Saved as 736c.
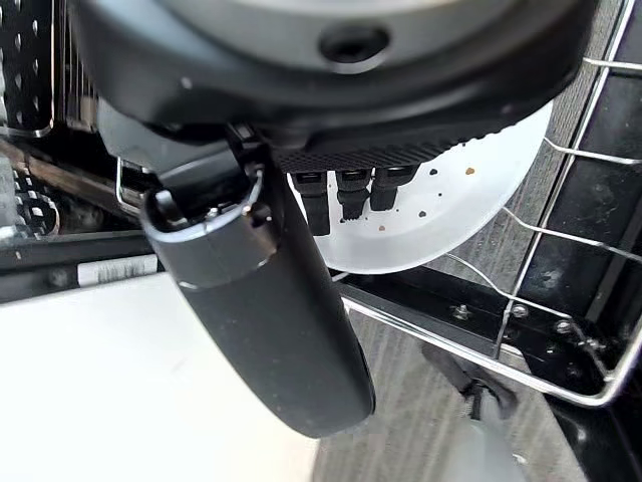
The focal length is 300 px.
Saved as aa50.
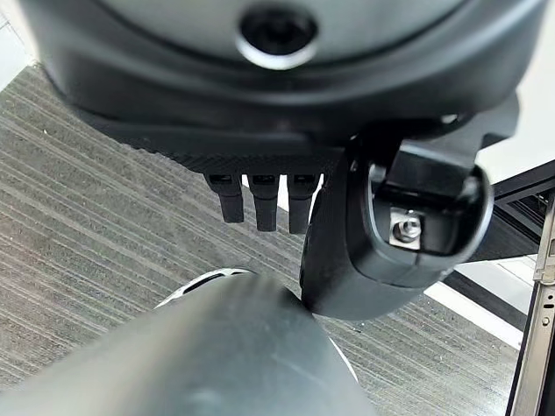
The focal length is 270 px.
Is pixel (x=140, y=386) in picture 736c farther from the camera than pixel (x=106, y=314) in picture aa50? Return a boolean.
false
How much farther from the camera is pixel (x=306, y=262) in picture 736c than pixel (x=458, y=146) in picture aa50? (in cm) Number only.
2.2
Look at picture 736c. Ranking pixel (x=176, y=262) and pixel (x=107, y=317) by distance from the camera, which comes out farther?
pixel (x=107, y=317)
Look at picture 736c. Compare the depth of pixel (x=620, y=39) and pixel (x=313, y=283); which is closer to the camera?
pixel (x=313, y=283)
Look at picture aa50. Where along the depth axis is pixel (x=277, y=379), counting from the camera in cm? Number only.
7.5
